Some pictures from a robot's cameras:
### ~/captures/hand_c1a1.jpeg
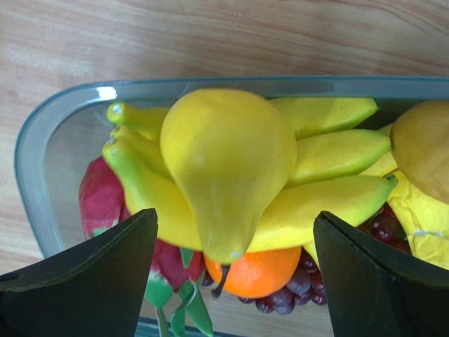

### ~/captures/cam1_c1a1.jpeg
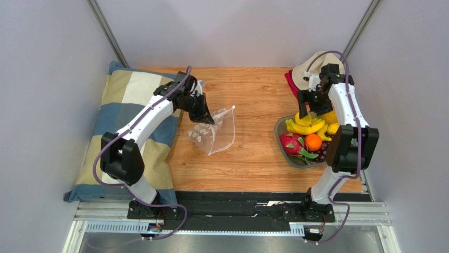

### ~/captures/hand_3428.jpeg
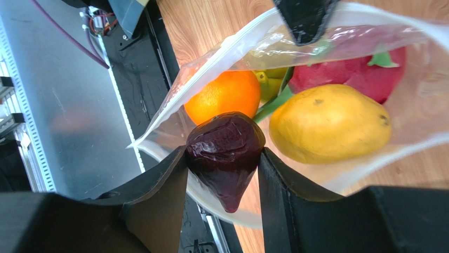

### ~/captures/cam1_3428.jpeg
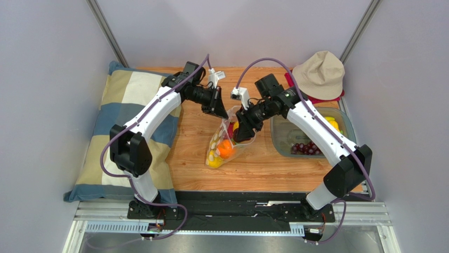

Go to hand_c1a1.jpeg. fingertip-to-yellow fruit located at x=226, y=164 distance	0.024 metres
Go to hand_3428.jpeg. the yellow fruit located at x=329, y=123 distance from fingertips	0.076 metres
